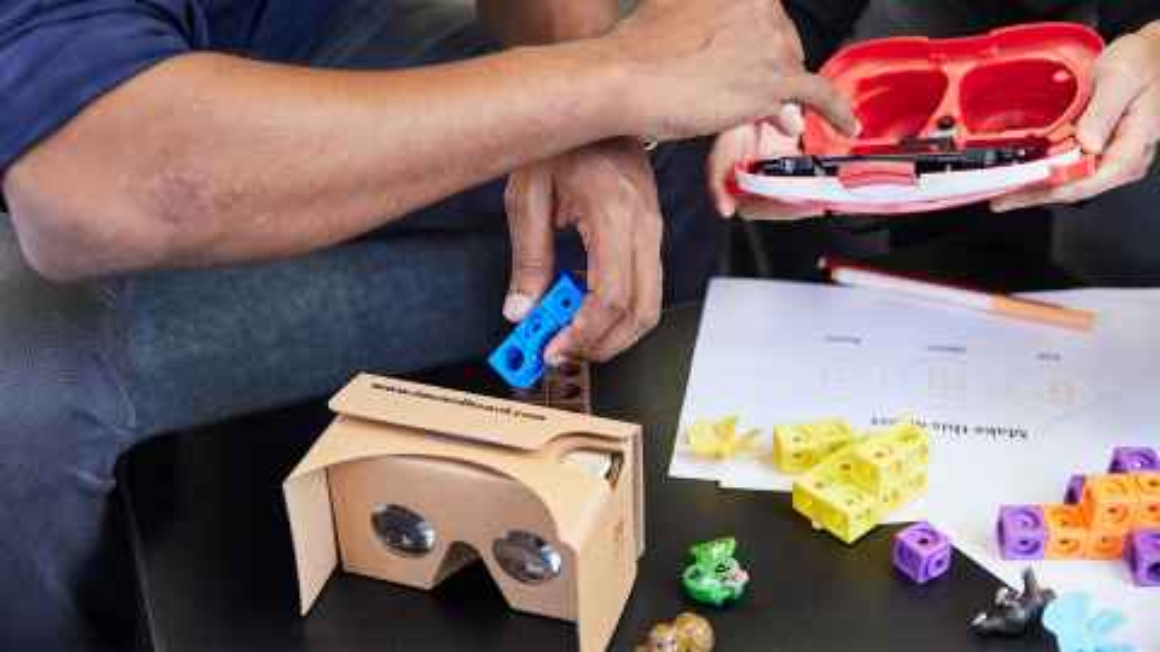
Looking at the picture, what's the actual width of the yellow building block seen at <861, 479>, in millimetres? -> 36 millimetres
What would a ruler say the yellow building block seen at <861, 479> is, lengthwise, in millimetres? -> 58 millimetres
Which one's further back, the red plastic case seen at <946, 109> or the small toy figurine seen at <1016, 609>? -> the red plastic case
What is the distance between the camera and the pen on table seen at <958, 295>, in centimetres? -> 93 centimetres
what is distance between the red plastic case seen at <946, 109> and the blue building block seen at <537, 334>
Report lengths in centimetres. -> 22 centimetres
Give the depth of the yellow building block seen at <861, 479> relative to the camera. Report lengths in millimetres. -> 793 millimetres
